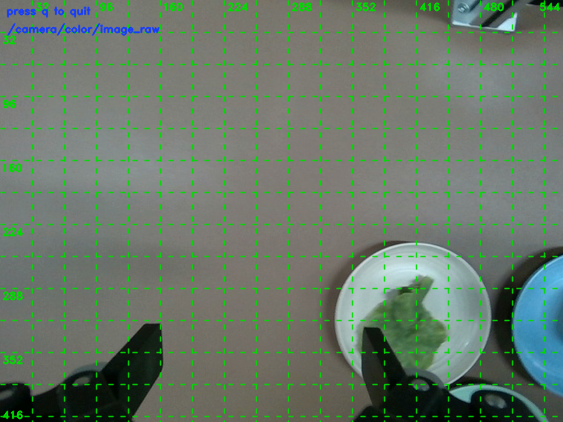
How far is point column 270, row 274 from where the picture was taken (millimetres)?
457
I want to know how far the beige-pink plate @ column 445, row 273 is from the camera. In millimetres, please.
443
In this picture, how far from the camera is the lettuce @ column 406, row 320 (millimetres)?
427
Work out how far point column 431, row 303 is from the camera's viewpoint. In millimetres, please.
450
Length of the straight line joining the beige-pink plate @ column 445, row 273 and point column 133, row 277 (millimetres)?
415
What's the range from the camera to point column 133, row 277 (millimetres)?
461
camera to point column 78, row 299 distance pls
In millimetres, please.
464
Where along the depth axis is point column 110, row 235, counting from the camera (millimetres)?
458
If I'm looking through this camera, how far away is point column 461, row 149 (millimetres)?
444
